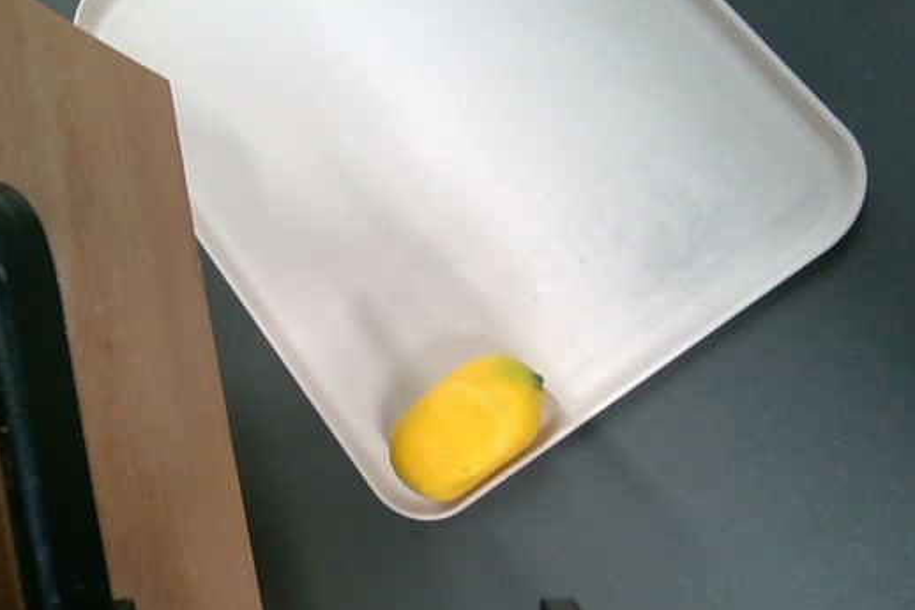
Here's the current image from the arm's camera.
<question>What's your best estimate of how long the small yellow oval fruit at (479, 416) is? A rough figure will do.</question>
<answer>Somewhere around 0.08 m.</answer>
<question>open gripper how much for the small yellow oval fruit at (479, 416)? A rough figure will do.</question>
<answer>Best guess: 0.05 m.</answer>
